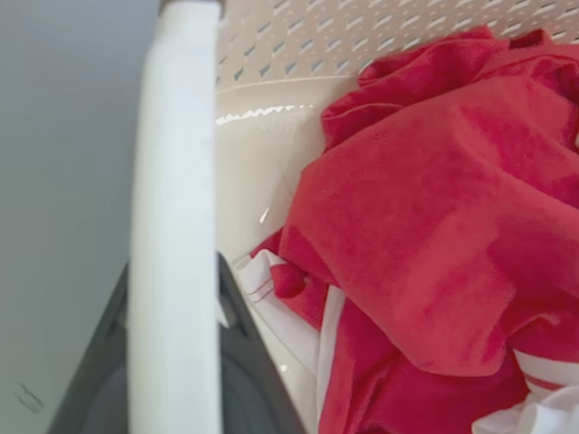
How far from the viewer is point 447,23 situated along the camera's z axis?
0.203m

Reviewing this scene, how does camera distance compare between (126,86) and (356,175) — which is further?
(126,86)

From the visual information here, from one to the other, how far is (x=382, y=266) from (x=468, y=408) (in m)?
0.070

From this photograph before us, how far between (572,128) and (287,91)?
0.099 meters

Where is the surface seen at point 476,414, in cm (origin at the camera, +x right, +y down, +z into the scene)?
(6.7, 7.3, 20.1)

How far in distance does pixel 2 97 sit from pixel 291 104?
0.756ft

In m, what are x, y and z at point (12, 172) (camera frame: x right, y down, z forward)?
(-0.190, -0.033, 0.315)

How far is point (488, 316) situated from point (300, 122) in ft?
0.320

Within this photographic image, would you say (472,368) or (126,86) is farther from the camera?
(126,86)

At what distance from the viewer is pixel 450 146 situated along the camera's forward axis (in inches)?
6.69

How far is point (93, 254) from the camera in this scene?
0.333 meters

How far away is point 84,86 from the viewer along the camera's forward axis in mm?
345

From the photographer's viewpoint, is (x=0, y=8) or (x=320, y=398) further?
(x=0, y=8)

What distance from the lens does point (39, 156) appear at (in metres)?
0.325

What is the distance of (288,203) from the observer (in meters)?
0.211

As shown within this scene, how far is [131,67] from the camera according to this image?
363mm

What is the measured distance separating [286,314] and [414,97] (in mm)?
95

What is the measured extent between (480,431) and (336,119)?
12.4 centimetres

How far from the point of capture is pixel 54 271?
0.321m

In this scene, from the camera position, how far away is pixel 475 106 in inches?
6.96

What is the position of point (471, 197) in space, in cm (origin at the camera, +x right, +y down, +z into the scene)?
(5.4, -0.6, 17.0)
